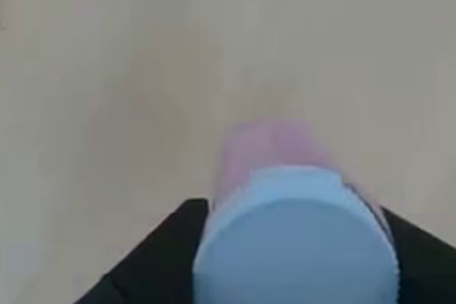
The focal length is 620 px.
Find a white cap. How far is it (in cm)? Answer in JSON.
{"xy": [295, 268], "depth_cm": 7.8}
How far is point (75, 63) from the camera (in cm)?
23.8
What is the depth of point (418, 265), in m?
0.080
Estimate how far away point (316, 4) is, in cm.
24.4
